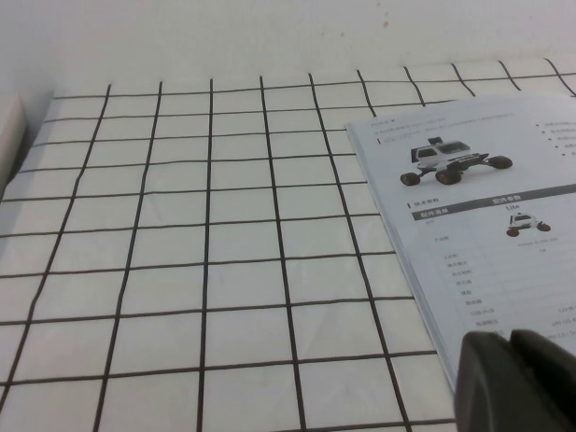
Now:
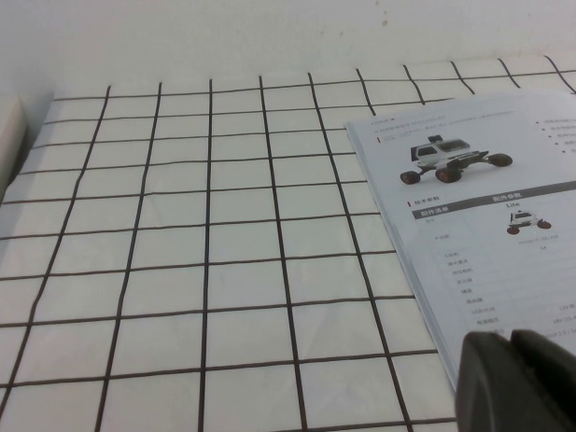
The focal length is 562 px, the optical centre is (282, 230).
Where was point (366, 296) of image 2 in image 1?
[365, 296]
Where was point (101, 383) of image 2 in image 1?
[100, 381]
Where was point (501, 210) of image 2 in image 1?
[501, 212]
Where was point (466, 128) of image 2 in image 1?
[466, 130]
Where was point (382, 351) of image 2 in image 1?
[381, 351]
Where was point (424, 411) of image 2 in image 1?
[423, 412]
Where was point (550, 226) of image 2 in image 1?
[549, 228]
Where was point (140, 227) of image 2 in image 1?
[140, 226]
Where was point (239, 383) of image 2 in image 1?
[238, 383]
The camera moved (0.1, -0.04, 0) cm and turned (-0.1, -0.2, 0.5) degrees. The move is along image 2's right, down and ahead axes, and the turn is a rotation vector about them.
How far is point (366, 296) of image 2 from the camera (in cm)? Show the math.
Same point in image 1: (365, 296)
Lens distortion: small
With the camera's turn undone = (365, 296) rotated by (0.1, 0.2, -0.5) degrees = (368, 294)
Disparity in x = 368 − 366 = 2 px, too small to triangulate
Estimated depth ≈ 34.5 cm
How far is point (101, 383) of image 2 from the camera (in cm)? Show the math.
Same point in image 1: (100, 381)
Lens distortion: small
With the camera's turn undone = (100, 381) rotated by (0.1, 0.2, -0.5) degrees = (104, 381)
Disparity in x = 104 − 101 = 3 px, too small to triangulate
Estimated depth ≈ 30.2 cm
